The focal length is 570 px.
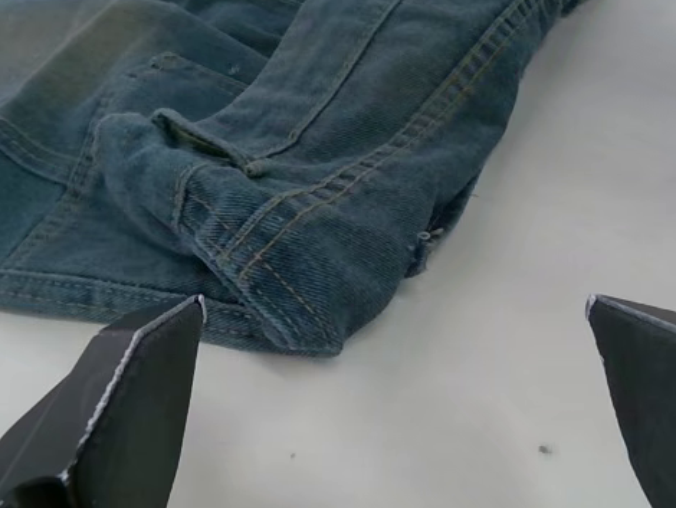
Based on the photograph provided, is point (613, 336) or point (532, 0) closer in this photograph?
point (613, 336)

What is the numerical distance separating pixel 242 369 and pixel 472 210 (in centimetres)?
10.5

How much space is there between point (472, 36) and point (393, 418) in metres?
0.168

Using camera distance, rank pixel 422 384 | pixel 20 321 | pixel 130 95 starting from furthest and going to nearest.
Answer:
pixel 130 95
pixel 20 321
pixel 422 384

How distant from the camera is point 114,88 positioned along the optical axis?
26.7cm

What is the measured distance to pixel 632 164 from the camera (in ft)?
0.731

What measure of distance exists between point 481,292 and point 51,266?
0.160 m

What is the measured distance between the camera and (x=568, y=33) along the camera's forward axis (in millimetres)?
294

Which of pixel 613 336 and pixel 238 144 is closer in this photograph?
pixel 613 336

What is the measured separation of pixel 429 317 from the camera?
0.186 metres

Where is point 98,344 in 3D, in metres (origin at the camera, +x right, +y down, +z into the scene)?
(-0.033, 0.012, 0.078)

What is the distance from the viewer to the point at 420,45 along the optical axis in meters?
0.242

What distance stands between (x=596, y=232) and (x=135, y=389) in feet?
0.581

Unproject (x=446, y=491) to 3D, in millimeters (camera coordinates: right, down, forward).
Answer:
(29, 63, 147)

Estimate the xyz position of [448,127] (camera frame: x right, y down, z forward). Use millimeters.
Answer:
(43, -49, 222)

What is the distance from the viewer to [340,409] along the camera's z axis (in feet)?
0.551

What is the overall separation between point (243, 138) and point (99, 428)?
17.1 cm

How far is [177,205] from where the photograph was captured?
17.8 centimetres

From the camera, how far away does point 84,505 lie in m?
0.060

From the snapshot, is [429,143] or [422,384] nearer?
[422,384]

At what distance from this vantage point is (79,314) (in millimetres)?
205

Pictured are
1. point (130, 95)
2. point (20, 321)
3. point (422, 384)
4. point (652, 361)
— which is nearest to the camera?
point (652, 361)

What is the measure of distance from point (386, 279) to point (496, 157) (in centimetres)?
9.1
